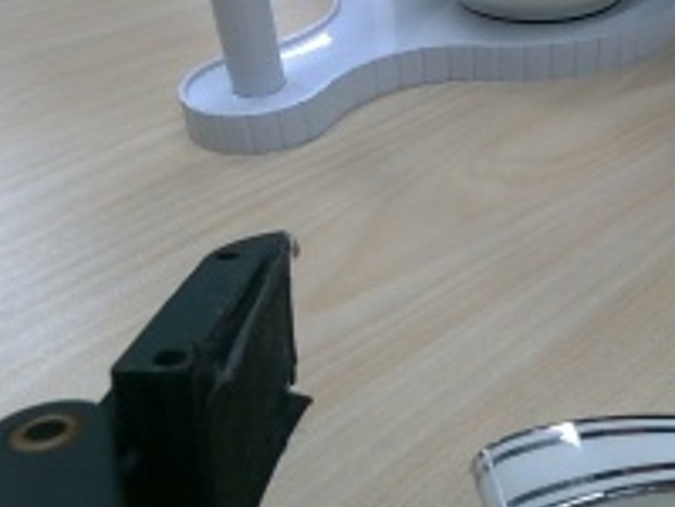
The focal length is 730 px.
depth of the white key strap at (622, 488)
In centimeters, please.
About 11.7 centimeters.
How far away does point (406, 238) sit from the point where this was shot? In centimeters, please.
It's roughly 21.1 centimeters from the lens.
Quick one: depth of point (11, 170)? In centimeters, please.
Estimated at 27.4 centimeters.
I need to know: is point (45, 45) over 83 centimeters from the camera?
No
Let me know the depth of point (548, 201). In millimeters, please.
I'd estimate 217 millimeters.
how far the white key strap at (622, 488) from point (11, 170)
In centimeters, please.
23.4 centimeters
